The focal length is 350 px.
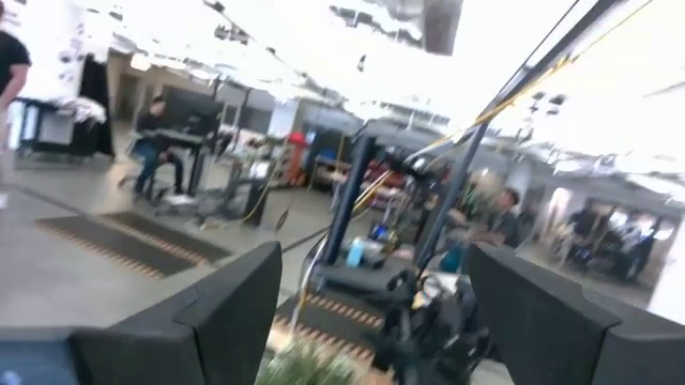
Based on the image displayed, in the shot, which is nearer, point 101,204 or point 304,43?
point 101,204

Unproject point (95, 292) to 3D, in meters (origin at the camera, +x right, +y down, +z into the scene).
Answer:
(-1.593, 0.618, 2.190)

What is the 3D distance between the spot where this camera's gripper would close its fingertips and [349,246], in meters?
0.947

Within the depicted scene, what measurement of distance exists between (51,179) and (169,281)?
259.1 cm

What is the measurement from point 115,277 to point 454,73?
3858 mm

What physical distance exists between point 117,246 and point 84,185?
1725 mm

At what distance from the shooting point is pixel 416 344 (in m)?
0.505

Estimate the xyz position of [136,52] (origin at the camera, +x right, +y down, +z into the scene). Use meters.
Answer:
(-2.799, -1.916, 4.600)

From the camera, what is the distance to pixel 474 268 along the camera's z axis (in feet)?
0.333

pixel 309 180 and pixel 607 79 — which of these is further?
pixel 309 180

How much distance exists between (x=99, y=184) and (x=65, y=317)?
279.7 centimetres

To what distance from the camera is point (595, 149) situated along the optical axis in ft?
12.781

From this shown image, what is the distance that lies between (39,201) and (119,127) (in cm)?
171.8

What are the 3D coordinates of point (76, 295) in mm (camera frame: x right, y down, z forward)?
(-1650, 614, 2106)

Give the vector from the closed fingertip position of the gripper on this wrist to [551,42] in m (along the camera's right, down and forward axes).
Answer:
(1.243, -0.952, 1.975)

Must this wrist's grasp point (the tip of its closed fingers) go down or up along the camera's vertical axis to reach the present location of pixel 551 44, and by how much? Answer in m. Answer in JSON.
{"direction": "up", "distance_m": 0.941}

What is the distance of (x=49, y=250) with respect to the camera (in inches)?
98.63

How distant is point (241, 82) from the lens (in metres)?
4.716

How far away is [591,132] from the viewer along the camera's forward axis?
3870 mm

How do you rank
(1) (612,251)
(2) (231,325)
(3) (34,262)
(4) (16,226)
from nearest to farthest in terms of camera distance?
(2) (231,325), (3) (34,262), (4) (16,226), (1) (612,251)

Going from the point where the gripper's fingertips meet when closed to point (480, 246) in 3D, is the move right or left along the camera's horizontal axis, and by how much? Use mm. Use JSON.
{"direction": "right", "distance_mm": 29}

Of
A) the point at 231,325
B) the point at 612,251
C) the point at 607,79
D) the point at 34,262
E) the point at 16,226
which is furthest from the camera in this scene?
the point at 612,251

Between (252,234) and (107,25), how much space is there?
3.401 m

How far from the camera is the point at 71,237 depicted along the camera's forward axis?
2757mm

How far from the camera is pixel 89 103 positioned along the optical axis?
402.3cm

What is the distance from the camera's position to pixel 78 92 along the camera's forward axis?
4.015m

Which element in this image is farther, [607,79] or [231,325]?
[607,79]
